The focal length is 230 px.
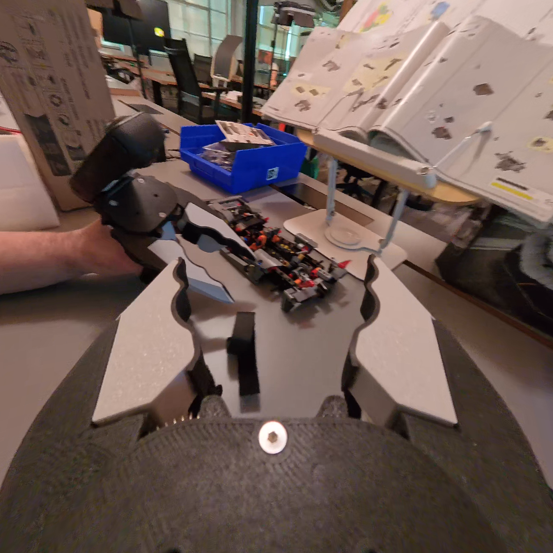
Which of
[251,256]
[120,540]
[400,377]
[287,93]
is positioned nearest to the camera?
[120,540]

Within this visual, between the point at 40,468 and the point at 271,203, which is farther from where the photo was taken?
the point at 271,203

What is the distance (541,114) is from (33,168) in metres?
0.663

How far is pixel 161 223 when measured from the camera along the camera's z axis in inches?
9.55

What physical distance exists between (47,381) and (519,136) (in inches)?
22.19

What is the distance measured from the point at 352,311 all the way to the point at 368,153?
0.227 metres

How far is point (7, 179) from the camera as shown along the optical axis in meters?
0.322

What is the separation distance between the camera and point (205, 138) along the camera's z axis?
0.643 metres

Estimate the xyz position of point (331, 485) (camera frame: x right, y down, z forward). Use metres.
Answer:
(0.010, 0.038, 0.043)

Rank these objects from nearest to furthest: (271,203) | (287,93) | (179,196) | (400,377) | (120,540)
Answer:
(120,540) < (400,377) < (179,196) < (287,93) < (271,203)

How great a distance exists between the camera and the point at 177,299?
0.308 feet

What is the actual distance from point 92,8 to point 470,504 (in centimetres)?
215.6

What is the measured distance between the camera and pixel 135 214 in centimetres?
22.7

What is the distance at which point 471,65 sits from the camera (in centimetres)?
29.8

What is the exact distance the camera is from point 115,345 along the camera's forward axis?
2.92 inches

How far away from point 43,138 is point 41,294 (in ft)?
0.816

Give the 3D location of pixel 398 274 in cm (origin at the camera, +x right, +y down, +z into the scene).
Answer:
(22.2, -0.6, 42.7)

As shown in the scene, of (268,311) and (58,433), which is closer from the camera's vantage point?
(58,433)

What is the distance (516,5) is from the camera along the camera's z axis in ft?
1.030

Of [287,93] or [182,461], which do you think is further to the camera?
[287,93]

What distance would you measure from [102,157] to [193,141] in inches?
20.68

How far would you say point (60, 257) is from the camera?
26.1 centimetres

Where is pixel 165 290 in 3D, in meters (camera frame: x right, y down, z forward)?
(-0.046, 0.006, 0.098)
